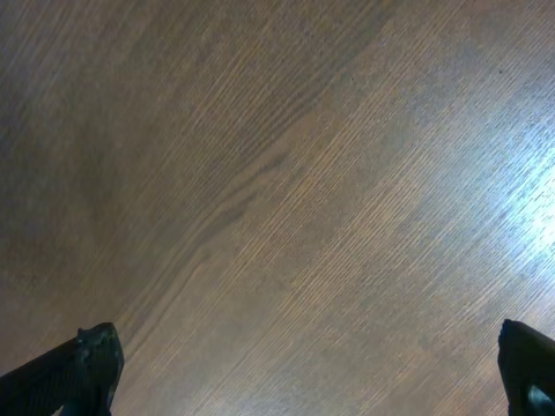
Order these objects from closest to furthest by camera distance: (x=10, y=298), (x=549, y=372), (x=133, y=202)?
(x=549, y=372) → (x=133, y=202) → (x=10, y=298)

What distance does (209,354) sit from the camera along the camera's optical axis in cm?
30.7

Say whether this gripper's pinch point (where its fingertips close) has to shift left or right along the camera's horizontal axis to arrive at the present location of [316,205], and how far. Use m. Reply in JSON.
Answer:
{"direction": "right", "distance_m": 0.023}

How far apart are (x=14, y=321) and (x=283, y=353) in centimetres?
22.6

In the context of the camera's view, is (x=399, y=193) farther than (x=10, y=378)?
Yes

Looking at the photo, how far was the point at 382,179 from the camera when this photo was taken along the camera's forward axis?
26.8cm

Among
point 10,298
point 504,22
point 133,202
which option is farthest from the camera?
point 10,298

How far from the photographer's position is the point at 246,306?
297mm

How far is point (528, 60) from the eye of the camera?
0.795 feet

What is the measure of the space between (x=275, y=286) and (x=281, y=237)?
3.9 centimetres

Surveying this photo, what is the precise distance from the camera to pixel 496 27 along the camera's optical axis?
24.2 cm

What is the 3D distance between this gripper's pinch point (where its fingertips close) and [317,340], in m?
0.214

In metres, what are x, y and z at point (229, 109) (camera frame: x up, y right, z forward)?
(0.071, -0.034, 0.273)

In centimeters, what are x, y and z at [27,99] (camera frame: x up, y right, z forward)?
(8.1, -18.7, 29.1)

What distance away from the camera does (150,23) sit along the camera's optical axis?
0.887 feet

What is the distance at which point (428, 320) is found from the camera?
11.09 inches

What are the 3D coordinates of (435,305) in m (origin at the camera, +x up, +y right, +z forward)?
(-0.075, 0.121, 0.279)

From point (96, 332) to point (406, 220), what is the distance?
22.7 cm

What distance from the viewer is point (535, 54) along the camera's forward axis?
241 mm

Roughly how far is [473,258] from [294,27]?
21.1 centimetres

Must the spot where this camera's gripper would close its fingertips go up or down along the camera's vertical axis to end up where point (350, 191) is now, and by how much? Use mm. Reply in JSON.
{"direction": "up", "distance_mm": 47}

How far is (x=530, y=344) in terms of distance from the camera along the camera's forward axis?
0.076 meters

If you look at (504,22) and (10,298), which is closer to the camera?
(504,22)

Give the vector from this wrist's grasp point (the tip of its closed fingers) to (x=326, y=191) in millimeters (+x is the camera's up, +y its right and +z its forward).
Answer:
(47, 31, 179)

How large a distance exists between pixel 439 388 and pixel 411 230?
13.3 centimetres

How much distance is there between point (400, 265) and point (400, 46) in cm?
15.6

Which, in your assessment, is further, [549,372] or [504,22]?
[504,22]
